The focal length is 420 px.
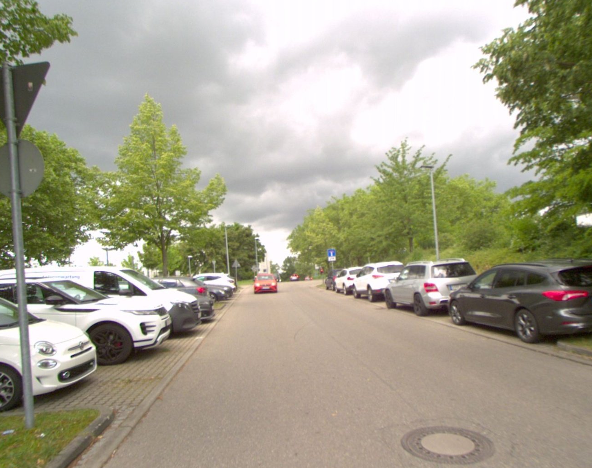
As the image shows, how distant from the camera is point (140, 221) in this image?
1670cm

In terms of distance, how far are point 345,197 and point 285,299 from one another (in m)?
51.9

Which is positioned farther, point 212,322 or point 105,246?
point 105,246

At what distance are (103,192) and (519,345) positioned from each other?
1700cm

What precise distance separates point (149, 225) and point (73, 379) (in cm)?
1242

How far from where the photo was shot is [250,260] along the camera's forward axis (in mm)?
76358

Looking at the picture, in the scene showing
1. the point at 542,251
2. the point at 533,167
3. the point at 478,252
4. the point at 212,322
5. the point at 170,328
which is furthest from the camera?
the point at 478,252

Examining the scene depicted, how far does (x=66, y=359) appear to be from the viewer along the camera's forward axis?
5.51m

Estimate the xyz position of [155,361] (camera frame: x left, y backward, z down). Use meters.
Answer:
(2.76, -8.21, 2.55)

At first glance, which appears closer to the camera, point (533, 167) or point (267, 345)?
point (267, 345)

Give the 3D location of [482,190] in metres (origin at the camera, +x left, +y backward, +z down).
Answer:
(-32.49, -71.29, -7.41)

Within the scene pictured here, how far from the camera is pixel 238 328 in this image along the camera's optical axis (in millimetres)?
12718

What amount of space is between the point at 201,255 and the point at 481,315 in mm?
61771

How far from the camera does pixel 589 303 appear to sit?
6.34 metres

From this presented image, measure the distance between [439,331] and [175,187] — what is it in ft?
43.0

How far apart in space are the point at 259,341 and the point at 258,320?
4391 mm

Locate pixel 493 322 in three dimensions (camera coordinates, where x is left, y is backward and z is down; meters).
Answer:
(-4.07, -8.16, 1.82)

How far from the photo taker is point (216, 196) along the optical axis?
18.9 meters

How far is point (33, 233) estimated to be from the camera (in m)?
26.4

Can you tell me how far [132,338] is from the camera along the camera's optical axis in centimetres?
740

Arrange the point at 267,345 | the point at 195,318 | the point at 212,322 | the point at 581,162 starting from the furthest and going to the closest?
the point at 212,322, the point at 195,318, the point at 267,345, the point at 581,162

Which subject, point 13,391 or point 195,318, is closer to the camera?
point 13,391

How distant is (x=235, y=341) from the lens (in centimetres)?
1019
